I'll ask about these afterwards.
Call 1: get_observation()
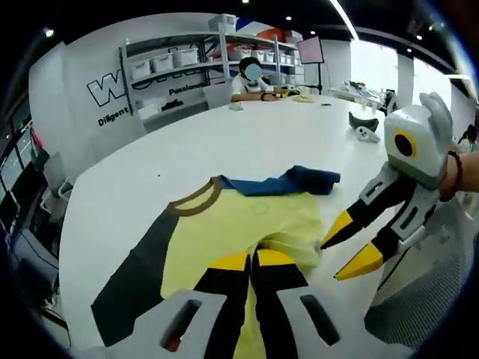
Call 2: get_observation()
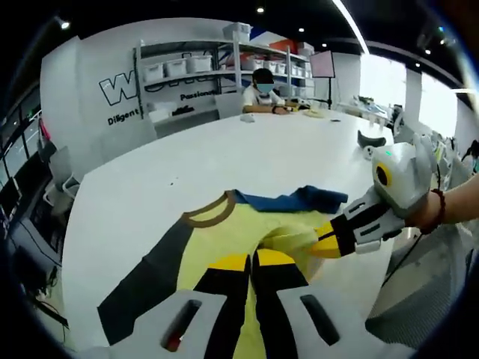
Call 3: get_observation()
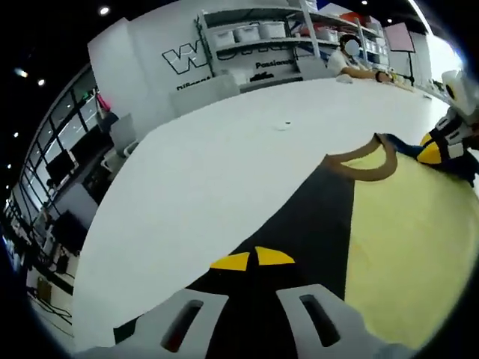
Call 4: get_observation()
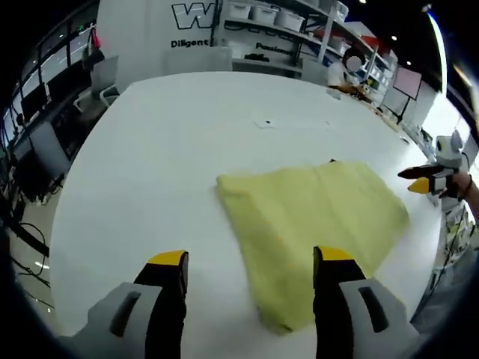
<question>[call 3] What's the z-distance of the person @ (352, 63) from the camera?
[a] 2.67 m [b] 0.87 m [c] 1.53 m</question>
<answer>[b] 0.87 m</answer>
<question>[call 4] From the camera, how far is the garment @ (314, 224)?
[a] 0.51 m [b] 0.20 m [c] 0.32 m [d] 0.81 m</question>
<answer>[b] 0.20 m</answer>
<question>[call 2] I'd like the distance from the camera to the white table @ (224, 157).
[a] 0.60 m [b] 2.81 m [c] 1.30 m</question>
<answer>[a] 0.60 m</answer>
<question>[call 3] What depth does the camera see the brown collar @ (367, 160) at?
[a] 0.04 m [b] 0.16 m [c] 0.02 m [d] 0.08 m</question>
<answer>[b] 0.16 m</answer>
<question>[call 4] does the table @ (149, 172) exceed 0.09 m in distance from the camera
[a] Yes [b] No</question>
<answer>[a] Yes</answer>
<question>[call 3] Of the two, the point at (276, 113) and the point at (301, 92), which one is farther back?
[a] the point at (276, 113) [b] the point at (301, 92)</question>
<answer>[b] the point at (301, 92)</answer>
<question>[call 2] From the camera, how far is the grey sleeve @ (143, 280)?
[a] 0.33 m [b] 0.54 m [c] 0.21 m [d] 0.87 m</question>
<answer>[c] 0.21 m</answer>
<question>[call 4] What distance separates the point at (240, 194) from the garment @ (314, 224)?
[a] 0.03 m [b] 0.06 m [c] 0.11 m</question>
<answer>[c] 0.11 m</answer>
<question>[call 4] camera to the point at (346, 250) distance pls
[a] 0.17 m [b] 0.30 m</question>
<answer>[a] 0.17 m</answer>
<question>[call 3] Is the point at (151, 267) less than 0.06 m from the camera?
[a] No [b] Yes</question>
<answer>[a] No</answer>
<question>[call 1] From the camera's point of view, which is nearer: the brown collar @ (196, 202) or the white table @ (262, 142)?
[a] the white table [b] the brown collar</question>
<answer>[b] the brown collar</answer>
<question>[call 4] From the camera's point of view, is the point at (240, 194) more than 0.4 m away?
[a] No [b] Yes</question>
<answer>[a] No</answer>
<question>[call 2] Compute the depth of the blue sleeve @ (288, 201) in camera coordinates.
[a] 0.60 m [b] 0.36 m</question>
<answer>[b] 0.36 m</answer>
